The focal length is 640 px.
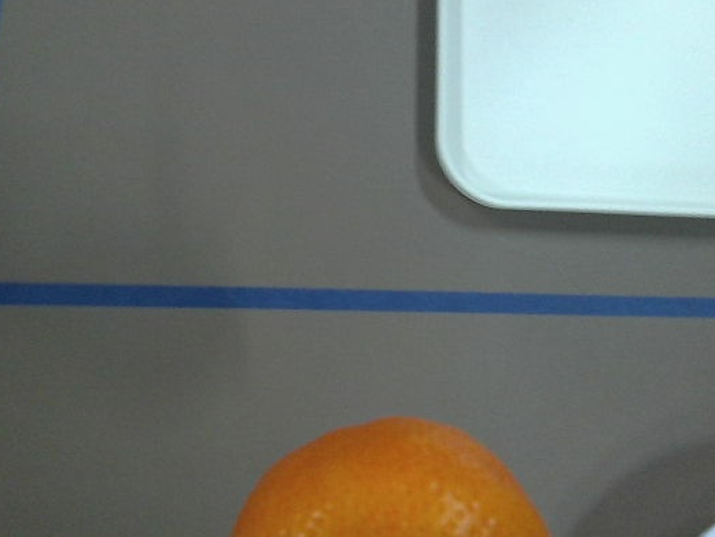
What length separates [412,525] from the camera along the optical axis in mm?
131

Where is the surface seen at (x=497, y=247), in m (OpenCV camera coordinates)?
(0.067, -0.010, 0.309)

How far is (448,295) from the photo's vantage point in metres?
0.300

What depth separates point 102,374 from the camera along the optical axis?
271 mm

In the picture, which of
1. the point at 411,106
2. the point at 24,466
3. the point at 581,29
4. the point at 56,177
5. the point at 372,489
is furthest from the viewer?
the point at 581,29

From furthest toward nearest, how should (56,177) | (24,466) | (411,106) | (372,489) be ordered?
(411,106) → (56,177) → (24,466) → (372,489)

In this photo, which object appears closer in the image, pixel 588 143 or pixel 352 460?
pixel 352 460

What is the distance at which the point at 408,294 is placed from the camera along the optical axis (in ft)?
0.975

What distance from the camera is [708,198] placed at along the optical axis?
1.080ft

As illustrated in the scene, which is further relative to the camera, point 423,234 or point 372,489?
point 423,234

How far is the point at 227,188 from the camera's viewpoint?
0.295 meters

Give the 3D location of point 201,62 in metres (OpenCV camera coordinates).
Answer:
(-0.076, -0.100, 0.306)

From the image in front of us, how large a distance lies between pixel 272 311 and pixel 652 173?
0.203 m

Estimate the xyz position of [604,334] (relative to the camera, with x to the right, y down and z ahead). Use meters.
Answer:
(0.117, 0.031, 0.308)

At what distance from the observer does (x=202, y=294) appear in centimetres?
28.4

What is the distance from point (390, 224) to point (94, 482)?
17.1 centimetres

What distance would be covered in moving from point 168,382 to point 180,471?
0.037 meters

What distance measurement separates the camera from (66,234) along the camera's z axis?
280mm

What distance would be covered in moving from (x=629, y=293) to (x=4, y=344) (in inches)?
11.26

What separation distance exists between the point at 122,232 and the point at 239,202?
5.4cm

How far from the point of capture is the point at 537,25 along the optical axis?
336 mm

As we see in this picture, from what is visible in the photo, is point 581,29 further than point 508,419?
Yes

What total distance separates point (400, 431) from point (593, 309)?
0.189 m
